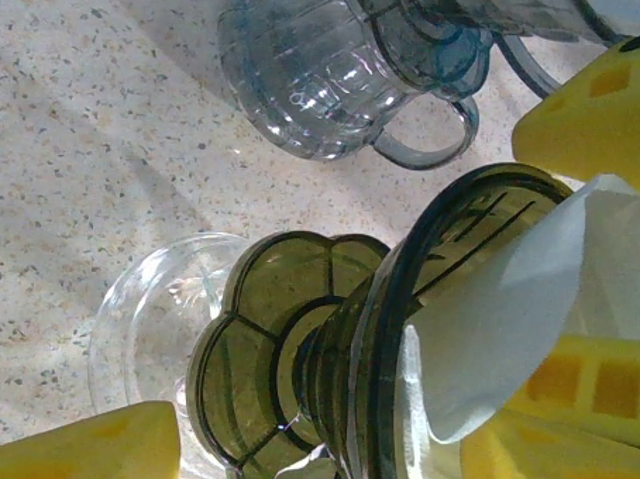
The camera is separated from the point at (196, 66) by 26.9 centimeters.
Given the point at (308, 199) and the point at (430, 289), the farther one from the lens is the point at (308, 199).
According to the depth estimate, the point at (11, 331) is 20.8 centimeters from the camera.
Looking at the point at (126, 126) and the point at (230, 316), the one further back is the point at (126, 126).
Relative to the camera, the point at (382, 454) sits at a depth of 9.0 centimeters.
